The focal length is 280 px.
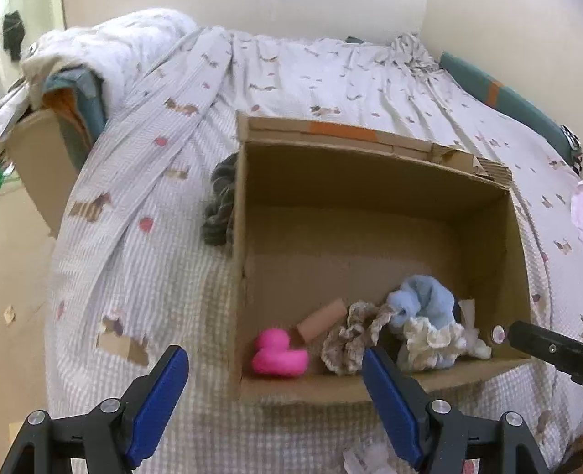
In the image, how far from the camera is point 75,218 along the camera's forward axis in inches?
12.59

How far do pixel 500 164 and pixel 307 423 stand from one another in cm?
35.1

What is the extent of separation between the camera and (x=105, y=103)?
0.394 m

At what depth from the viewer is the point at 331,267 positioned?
289 mm

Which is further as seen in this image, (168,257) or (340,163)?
(168,257)

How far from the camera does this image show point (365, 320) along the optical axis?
26.5cm

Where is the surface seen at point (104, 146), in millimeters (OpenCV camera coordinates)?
(-318, -170, 392)

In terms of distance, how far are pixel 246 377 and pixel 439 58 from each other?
178.4 cm

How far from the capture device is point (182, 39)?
2.407 ft

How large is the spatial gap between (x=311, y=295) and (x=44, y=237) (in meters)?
1.246

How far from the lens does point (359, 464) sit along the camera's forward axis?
0.575ft

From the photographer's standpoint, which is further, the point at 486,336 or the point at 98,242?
the point at 98,242

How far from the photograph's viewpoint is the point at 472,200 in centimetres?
27.0

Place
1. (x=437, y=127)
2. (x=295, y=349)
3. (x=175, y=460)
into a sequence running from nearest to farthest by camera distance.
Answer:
(x=175, y=460), (x=295, y=349), (x=437, y=127)

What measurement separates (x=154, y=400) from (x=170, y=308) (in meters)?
0.215

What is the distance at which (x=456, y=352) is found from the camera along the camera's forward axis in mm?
201

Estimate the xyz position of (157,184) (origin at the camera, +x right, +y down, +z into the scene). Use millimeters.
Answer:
(-201, -85, 387)

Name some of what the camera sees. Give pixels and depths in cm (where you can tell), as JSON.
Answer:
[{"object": "light blue fluffy cloth", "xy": [424, 304], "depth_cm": 24.8}, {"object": "open cardboard box", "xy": [343, 391], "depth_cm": 17.3}, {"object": "pink duck", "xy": [278, 354], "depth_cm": 21.6}, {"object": "crumpled clear wrapper", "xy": [367, 471]}, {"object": "brown roll", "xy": [320, 320], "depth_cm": 25.8}]
